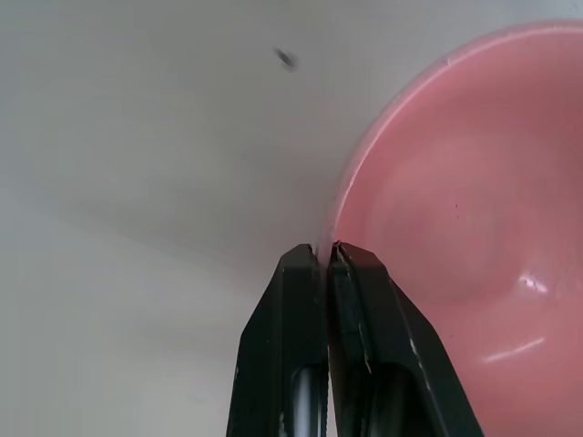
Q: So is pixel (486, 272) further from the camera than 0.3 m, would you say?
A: No.
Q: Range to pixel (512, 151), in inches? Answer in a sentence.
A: The range from the camera to pixel (512, 151) is 4.8 in.
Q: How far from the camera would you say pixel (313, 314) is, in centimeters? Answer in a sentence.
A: Along the camera's viewing axis, pixel (313, 314) is 6.4 cm out.
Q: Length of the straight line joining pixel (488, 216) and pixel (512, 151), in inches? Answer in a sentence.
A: The distance separating pixel (488, 216) and pixel (512, 151) is roughly 0.9 in.
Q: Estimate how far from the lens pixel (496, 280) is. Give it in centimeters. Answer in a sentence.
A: Pixel (496, 280) sits 13.4 cm from the camera.
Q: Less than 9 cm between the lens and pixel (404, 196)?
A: No.
